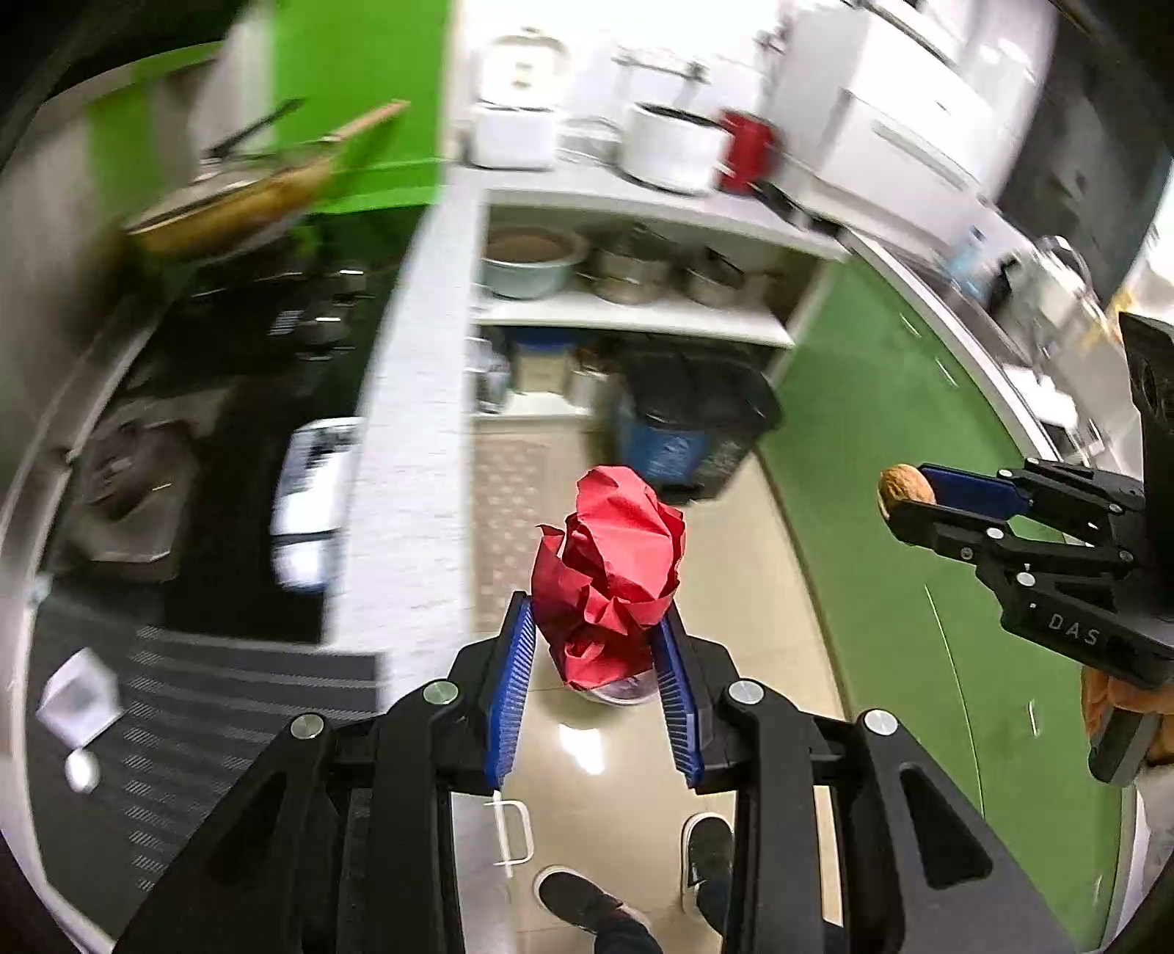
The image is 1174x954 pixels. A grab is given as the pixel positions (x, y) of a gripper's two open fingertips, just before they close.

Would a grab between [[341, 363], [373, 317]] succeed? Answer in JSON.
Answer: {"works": false, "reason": "misses"}

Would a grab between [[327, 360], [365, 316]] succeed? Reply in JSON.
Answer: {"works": false, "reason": "slips"}

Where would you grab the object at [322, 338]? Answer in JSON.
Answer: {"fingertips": [[294, 354], [357, 316]]}

